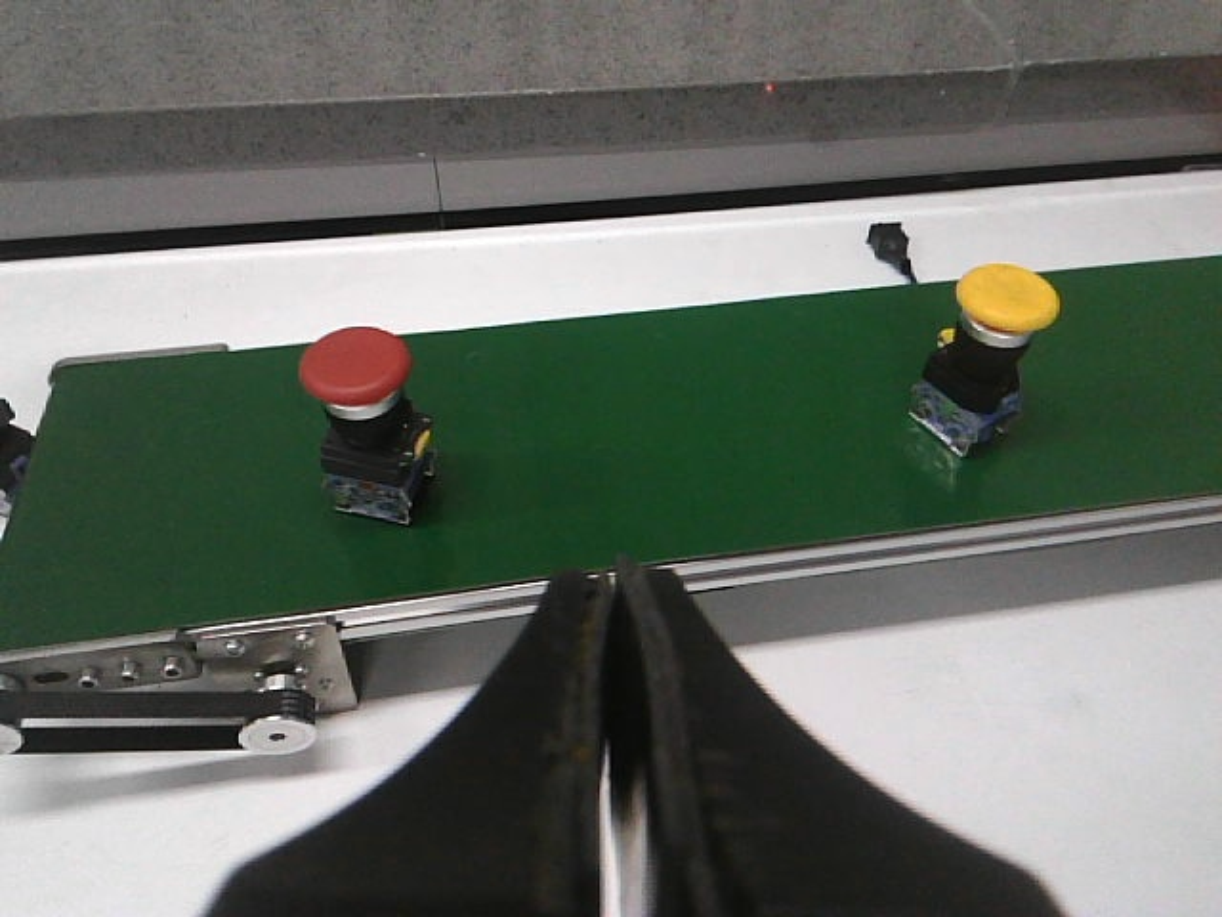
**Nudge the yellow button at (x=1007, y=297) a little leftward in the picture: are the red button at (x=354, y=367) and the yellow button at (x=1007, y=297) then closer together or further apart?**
closer together

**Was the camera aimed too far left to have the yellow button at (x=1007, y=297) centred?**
yes

